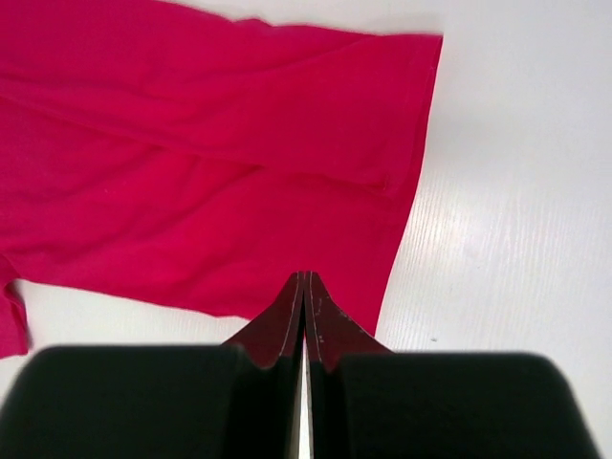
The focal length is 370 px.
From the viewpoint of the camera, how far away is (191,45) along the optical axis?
345mm

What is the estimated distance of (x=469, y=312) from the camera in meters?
0.36

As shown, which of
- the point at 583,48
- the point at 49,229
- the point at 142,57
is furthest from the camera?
the point at 49,229

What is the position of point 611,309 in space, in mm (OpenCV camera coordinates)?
(280, 70, 337)

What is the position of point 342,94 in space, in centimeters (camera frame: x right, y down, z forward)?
(3.3, -12.5, 33.5)

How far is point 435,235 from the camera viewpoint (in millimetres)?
350

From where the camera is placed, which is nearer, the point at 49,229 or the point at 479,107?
the point at 479,107

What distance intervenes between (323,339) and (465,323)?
0.32 metres

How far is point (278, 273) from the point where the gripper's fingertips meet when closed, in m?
0.22

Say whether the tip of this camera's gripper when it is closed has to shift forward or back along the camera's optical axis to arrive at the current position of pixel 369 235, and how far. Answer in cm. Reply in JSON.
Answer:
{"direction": "forward", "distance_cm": 20.6}

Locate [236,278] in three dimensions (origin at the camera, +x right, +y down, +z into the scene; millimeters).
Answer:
(-70, 46, 377)

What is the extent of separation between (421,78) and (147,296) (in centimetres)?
34.4

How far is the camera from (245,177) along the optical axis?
1.187ft

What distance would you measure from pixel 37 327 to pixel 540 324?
0.53m

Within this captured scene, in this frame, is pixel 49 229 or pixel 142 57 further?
pixel 49 229

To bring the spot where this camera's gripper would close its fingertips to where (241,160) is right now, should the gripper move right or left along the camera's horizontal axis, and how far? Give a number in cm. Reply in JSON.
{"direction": "left", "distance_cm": 5.9}

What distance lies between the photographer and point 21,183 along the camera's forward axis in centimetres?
39.3

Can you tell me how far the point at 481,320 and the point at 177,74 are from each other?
373 millimetres

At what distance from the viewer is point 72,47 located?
0.36 m

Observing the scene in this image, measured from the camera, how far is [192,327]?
0.40m

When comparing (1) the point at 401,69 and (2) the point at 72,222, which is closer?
(1) the point at 401,69

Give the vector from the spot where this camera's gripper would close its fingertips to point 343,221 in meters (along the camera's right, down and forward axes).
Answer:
(0.037, -0.029, 0.207)

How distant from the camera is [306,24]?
0.33 m

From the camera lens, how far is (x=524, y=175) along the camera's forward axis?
1.087 ft

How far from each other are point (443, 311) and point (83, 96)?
41.1 cm

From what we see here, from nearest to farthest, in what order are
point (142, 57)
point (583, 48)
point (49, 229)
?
point (583, 48), point (142, 57), point (49, 229)

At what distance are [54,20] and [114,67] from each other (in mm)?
73
